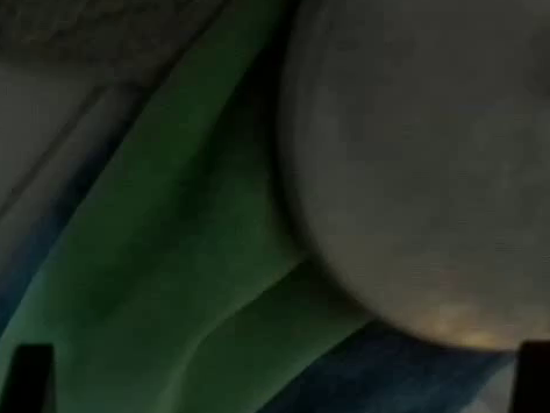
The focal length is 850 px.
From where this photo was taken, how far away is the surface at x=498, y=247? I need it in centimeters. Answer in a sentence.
Seen from the camera, the surface at x=498, y=247 lies at a depth of 22.9cm.
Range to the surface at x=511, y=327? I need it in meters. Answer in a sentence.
The surface at x=511, y=327 appears at a camera distance of 0.248m.
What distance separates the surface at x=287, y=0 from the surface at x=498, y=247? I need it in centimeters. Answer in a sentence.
Measured in 3D, the distance from the surface at x=287, y=0 to the surface at x=498, y=247 is 8.5cm.
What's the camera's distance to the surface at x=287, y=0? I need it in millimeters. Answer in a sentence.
From the lens, the surface at x=287, y=0 is about 194mm away.
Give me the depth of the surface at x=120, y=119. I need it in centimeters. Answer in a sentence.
Relative to the camera, the surface at x=120, y=119 sits at a depth of 21.7cm.
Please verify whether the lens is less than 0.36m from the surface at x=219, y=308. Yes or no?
Yes
